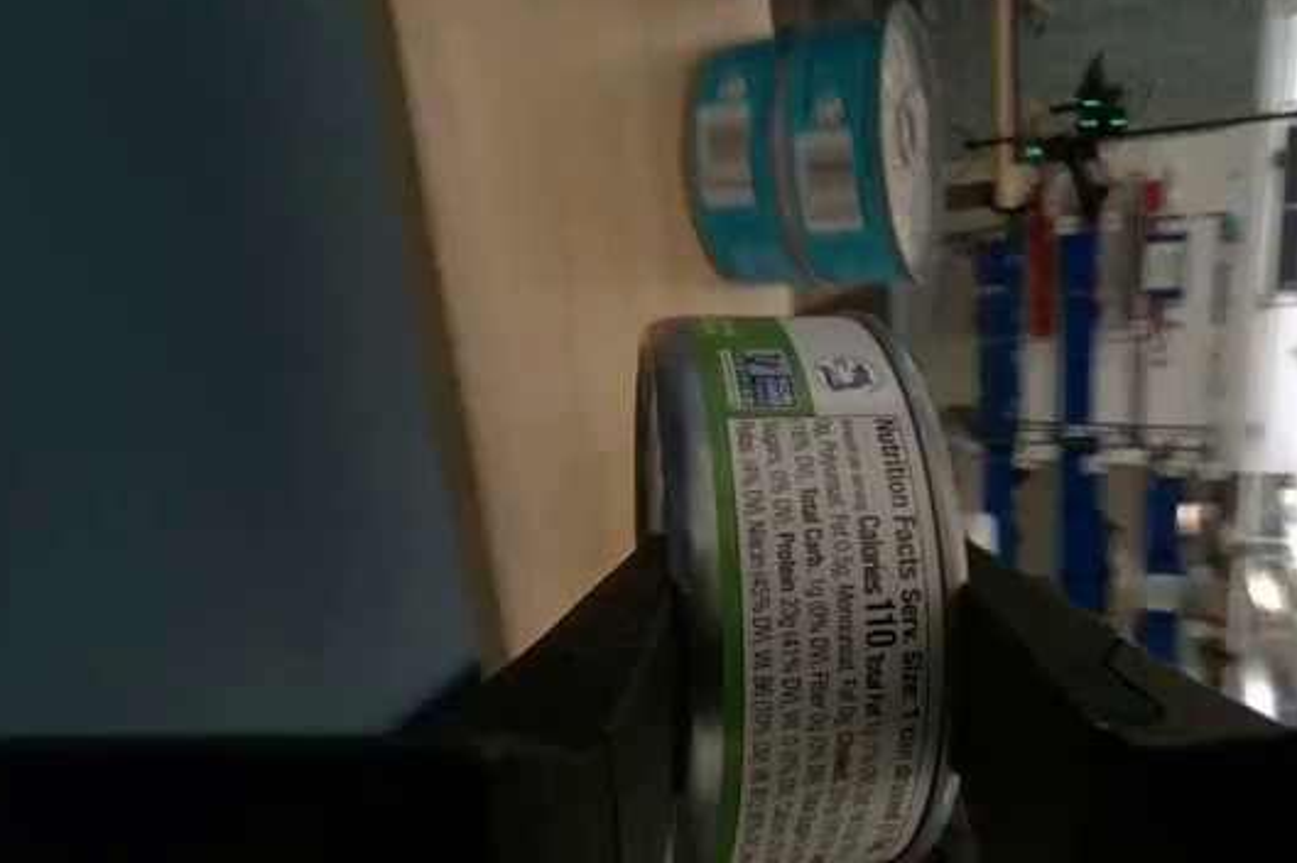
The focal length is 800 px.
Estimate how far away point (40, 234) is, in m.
0.220
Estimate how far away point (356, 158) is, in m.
0.312
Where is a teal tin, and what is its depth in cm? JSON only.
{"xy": [734, 187], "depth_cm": 24.6}
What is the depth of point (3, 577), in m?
0.215
